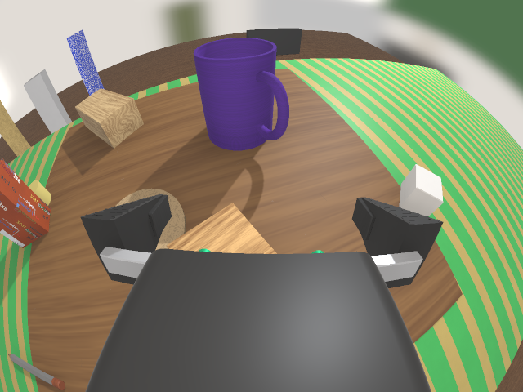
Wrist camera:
Input: How much up-down offset separates the box seen at (27, 209) from the TCP's approach line in the tool frame? Report lengths in cm.
Output: 1.8 centimeters down
Input: What distance lies between the block seen at (421, 191) and the tips of the gripper? Report lengths in cm.
Output: roughly 15.6 centimeters
Input: Where does the mug seen at (240, 93) sit laterally compared with the fingertips? Report lengths in cm.
Output: 1.9 centimeters left
Input: lateral delta fingertips to the box seen at (27, 209)
Report lengths in cm.
Output: 25.4 centimeters left
Input: By how much should the gripper move forward to bring its tips level with the box seen at (27, 209)? Report lengths in cm.
Output: roughly 1.4 centimeters
Input: how much distance between gripper fingers and the cylinder seen at (40, 191)
Report lengths in cm.
Output: roughly 28.6 centimeters
Input: Along the approach direction, how far must the gripper still advance to reach the mug seen at (240, 93)? Report lengths in cm.
Output: roughly 9.9 centimeters
